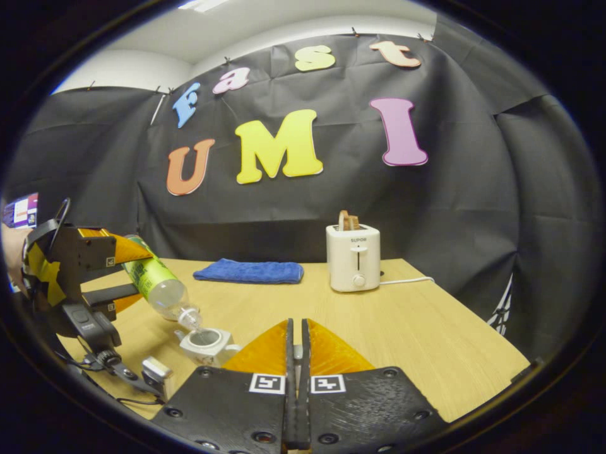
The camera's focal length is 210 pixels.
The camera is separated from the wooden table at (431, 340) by 0.22 m.
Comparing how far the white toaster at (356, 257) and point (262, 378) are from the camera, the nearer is point (262, 378).
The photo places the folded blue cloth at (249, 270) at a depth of 0.60 m.
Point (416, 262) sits 0.61 m from the camera.
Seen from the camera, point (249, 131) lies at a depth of 0.75 m.
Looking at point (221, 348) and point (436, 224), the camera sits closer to point (221, 348).
